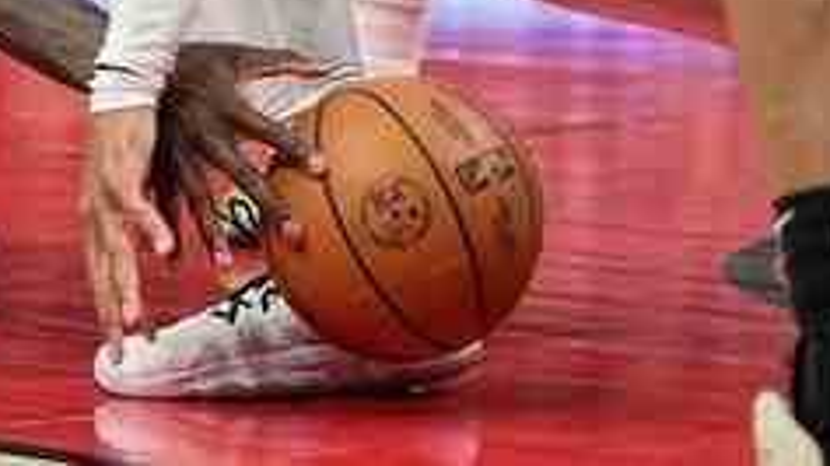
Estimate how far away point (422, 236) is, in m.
6.864
